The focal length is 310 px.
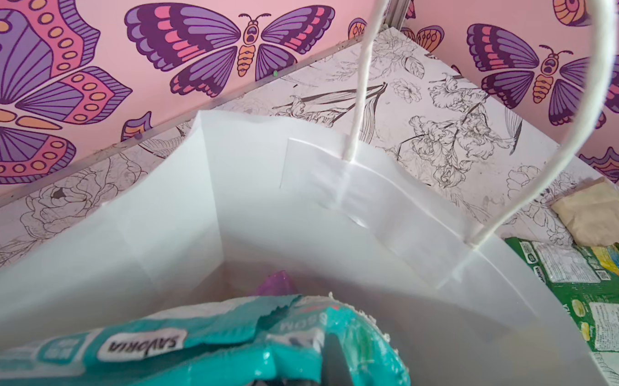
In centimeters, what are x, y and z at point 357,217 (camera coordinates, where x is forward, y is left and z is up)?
(16.2, -2.5, -1.2)

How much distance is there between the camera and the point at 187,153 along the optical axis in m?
0.140

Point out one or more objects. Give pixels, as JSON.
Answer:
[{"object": "teal candy bag", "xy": [182, 354]}]

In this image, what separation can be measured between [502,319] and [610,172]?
0.642m

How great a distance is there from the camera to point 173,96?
48.1cm

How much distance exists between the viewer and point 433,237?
137 millimetres

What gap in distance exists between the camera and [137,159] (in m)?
0.436

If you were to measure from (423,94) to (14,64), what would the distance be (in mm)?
585

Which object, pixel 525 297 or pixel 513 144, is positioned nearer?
pixel 525 297

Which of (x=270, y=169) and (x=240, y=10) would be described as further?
(x=240, y=10)

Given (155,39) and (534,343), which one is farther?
(155,39)

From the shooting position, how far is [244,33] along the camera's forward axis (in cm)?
49.0

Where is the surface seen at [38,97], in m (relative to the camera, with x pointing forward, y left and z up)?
(0.367, 0.316, 0.106)

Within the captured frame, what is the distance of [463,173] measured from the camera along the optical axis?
1.582 feet

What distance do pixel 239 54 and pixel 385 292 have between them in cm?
45.6

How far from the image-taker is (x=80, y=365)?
94 mm

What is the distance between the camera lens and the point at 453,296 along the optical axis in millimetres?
145

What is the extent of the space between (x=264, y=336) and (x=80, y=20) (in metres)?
0.413
